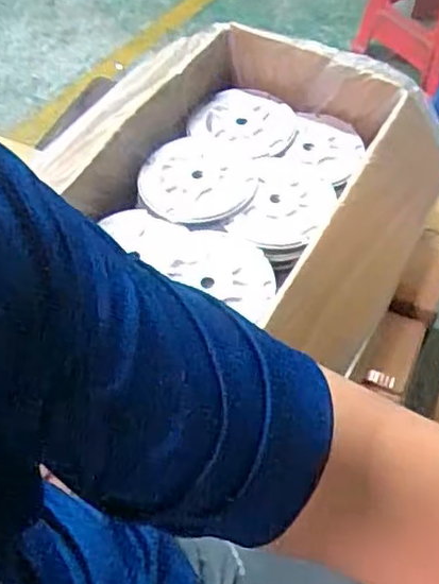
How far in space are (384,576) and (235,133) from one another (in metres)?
0.662

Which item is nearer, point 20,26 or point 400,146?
point 400,146

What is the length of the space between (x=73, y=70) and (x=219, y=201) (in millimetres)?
1470

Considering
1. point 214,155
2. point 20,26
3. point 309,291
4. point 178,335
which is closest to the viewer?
point 178,335

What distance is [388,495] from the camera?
299 millimetres

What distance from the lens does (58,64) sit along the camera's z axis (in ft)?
6.895

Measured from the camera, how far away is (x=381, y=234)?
72.8 cm

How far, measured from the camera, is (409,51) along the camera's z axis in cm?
191.9

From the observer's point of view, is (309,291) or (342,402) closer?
(342,402)

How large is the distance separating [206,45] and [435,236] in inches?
16.04

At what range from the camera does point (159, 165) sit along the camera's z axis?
82.7 cm

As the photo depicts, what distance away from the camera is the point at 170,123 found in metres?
0.883

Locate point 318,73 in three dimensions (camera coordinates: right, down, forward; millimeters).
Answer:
(126, -279, 885)

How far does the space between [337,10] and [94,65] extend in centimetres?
78.8

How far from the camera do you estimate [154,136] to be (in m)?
0.865

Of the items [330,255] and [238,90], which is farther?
[238,90]

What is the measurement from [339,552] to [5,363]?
0.171 m

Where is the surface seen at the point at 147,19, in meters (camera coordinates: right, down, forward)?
(-0.228, -0.861, 2.191)

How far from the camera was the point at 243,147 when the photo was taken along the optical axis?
0.867m

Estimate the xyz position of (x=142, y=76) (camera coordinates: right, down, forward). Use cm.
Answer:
(-9.7, -27.3, 88.4)

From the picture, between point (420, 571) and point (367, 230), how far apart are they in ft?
1.556

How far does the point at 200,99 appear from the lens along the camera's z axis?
3.004ft

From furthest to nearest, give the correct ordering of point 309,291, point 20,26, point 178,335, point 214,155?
1. point 20,26
2. point 214,155
3. point 309,291
4. point 178,335
